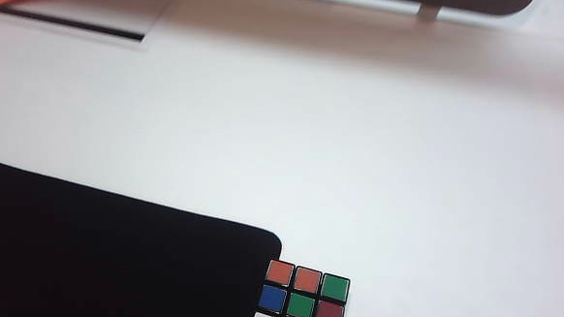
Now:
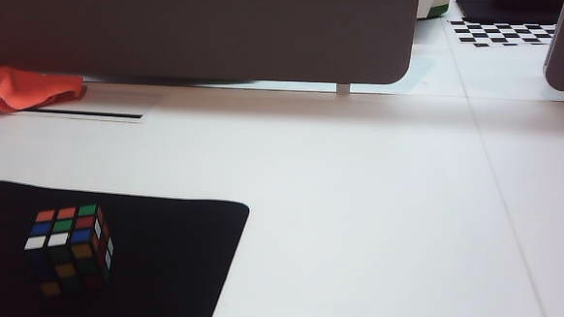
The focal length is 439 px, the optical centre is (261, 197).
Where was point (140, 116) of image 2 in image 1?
[140, 37]
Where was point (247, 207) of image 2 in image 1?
[277, 241]
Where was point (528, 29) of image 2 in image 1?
out of view
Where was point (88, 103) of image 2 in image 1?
[73, 2]
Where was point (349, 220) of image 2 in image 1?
[417, 283]
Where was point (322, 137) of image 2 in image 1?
[390, 107]
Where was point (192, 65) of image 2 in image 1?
out of view
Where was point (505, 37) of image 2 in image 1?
out of view
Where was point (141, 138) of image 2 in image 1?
[141, 80]
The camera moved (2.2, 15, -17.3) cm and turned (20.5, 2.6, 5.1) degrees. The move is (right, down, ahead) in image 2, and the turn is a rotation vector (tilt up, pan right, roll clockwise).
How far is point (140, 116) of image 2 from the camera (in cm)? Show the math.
Match in image 1: (140, 37)
Lens distortion: small
With the camera's turn undone = (140, 37) rotated by (-20.5, -2.6, -5.1) degrees = (119, 211)
Parallax in y = 211 - 116 = 95 px
Pixels from centre = 211 - 197 = 14 px
Depth = (focal length * move down - pixels from centre * move ahead) / parallax = (439 * 15 - 14 * (-17.3)) / 95 = (6585 - (-242.2)) / 95 = 6827.2 / 95 = 71.9 cm
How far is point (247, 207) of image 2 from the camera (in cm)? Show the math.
Match in image 1: (277, 241)
Lens distortion: small
With the camera's turn undone = (277, 241) rotated by (-20.5, -2.6, -5.1) degrees = (269, 412)
Parallax in y = 412 - 207 = 205 px
Pixels from centre = 412 - 197 = 215 px
Depth = (focal length * move down - pixels from centre * move ahead) / parallax = (439 * 15 - 215 * (-17.3)) / 205 = (6585 - (-3719.5)) / 205 = 10304.5 / 205 = 50.3 cm
